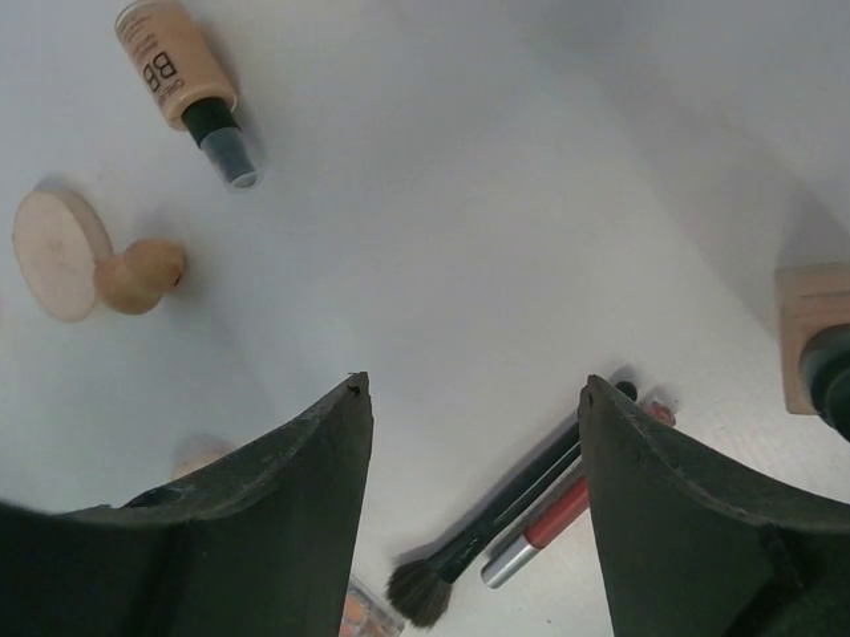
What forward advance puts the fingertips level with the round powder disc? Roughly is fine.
That'd be 194 mm.
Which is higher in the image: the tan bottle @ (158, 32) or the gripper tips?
In the image, the tan bottle @ (158, 32) appears higher than the gripper tips.
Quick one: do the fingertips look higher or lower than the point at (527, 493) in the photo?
The fingertips are higher in the photo.
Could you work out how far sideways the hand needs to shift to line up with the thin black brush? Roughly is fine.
Should be 31 mm left.
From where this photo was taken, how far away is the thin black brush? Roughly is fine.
Close to 307 mm.
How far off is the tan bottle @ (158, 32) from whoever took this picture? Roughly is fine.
Estimated at 267 mm.
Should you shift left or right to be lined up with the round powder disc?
Left, judging by the image.
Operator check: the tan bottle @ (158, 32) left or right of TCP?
Easy: left.
